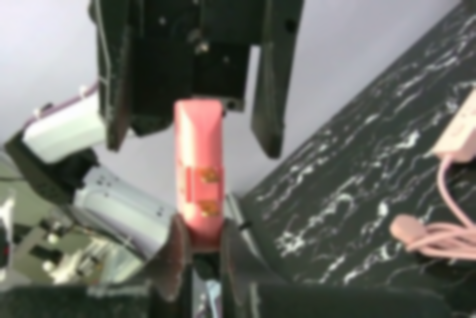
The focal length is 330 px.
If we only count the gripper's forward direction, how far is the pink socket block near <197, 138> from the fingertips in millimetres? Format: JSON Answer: {"answer_mm": 10}
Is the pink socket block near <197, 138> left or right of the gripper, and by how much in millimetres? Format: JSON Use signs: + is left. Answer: {"left_mm": 4}
